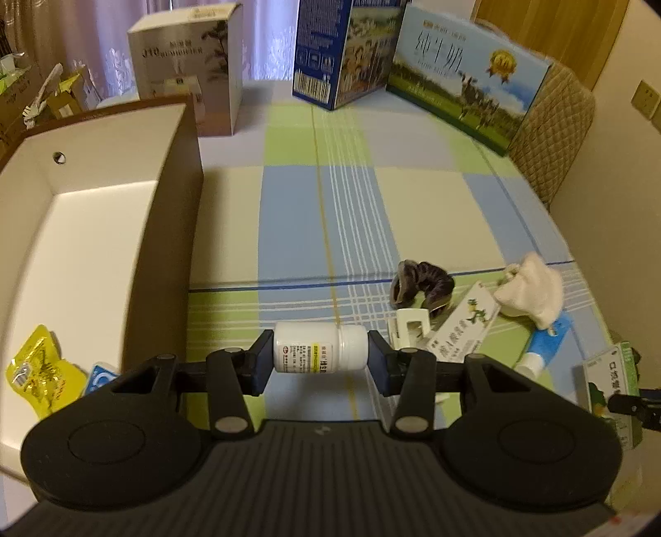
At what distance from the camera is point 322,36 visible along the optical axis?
1.225 ft

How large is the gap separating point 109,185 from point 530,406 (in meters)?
0.439

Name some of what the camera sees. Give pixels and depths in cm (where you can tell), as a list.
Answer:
- yellow packet (36, 368)
- white ointment carton (462, 329): 22.3 cm
- white clip (409, 331): 24.7 cm
- dark scrunchie (421, 285): 28.4 cm
- white pill bottle (319, 347): 13.5 cm
- white box (185, 70): 30.3 cm

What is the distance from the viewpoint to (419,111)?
51.6 centimetres

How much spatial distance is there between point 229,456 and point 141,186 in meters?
0.371

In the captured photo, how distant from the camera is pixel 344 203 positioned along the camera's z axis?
0.351 meters

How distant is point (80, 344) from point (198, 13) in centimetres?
39.1

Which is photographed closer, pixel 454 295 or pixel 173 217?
pixel 173 217

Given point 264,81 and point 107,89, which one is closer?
point 264,81

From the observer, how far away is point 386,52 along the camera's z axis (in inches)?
18.72

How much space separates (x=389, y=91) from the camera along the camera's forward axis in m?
0.543

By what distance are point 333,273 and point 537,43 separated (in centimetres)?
73.8

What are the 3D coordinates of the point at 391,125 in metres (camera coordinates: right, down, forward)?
(0.114, -0.225, 0.468)

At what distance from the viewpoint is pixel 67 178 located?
11.41 inches

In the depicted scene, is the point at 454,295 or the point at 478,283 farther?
the point at 454,295

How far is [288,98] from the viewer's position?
483 mm

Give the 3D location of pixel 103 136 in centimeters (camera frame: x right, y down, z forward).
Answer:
(-24.7, -14.1, 26.2)

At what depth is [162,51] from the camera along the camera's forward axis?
0.272 meters
